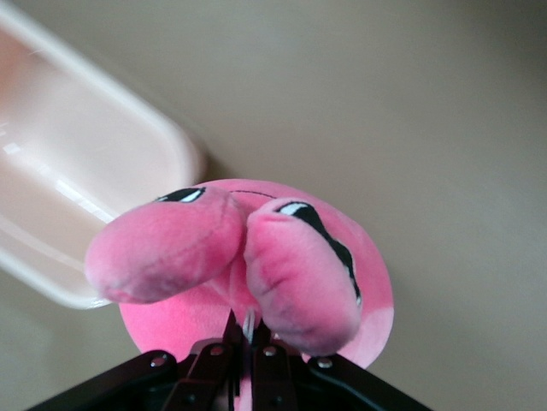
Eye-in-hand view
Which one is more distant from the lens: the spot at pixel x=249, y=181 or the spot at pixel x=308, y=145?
the spot at pixel x=308, y=145
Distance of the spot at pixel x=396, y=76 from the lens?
41.7 cm
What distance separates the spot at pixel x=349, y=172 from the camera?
44.9 cm
